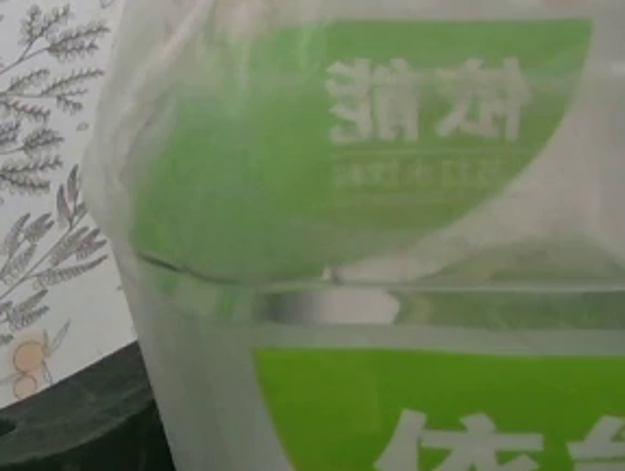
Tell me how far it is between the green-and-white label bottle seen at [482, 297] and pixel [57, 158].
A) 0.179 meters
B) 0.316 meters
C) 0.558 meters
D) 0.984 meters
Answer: B
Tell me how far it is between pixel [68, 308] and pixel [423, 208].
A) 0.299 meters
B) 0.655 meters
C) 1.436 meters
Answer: A
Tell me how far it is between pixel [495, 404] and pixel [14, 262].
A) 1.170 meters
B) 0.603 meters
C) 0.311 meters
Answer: C
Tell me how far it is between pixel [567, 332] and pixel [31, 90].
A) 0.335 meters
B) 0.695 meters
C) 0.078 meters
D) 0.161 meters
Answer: A
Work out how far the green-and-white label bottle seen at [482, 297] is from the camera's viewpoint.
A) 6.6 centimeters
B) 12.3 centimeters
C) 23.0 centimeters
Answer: A
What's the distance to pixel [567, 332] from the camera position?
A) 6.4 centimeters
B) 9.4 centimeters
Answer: A
